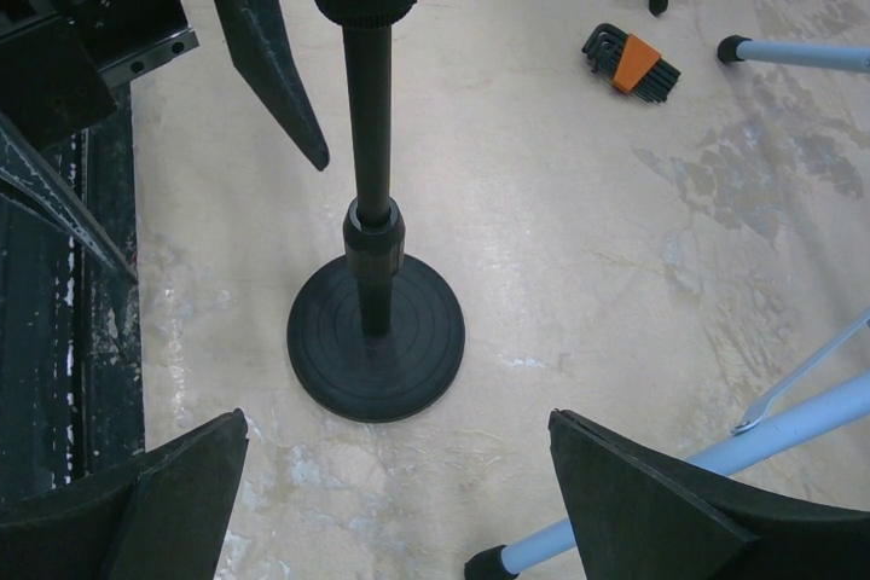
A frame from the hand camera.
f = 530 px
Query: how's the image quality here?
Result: Fairly clear, slightly soft, evenly lit
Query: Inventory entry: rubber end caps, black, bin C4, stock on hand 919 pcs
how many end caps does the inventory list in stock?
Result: The inventory lists 919 pcs of the black rubber end caps.
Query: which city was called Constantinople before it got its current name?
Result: Istanbul was formerly called Constantinople.
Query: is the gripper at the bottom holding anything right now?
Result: No, its jaws are open and there's nothing between them.
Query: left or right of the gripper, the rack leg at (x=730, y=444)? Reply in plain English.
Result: Relative to my fingers, the rack leg at (x=730, y=444) is on my right.
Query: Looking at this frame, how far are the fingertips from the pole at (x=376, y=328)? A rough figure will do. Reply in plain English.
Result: Right now, the pole at (x=376, y=328) is 6 inches from the gripper tips.
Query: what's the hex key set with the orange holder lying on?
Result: It's lying on the scuffed, pale floor.
